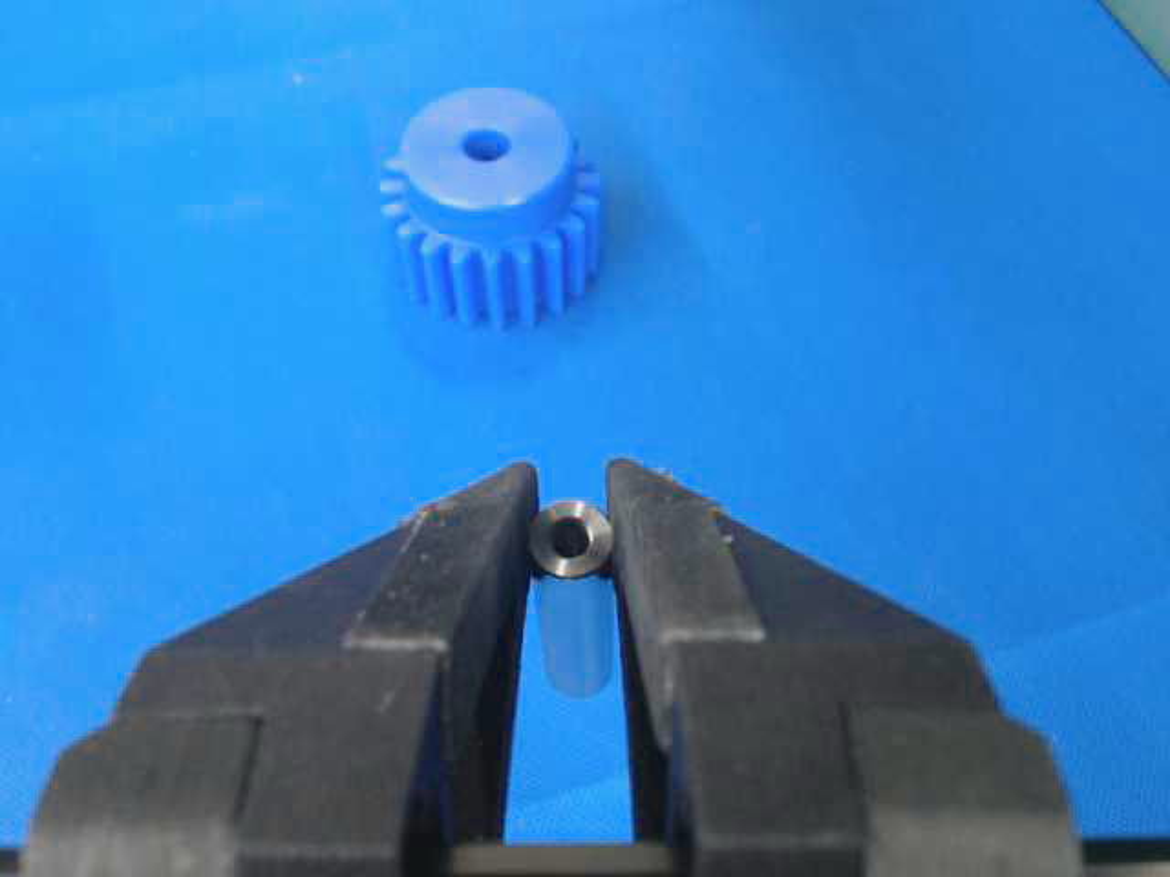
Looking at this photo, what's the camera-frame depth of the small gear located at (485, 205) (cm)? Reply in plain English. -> The small gear located at (485, 205) lies at roughly 31.2 cm from the camera.
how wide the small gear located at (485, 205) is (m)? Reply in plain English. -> Measured across, the small gear located at (485, 205) comes to 0.061 m.
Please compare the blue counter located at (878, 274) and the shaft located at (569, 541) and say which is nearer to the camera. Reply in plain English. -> From the camera's viewpoint, the closer of the blue counter located at (878, 274) and the shaft located at (569, 541) is the shaft.
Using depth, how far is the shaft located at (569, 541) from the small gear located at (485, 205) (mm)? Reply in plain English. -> The segment joining the shaft located at (569, 541) and the small gear located at (485, 205) has a length of 177 mm.
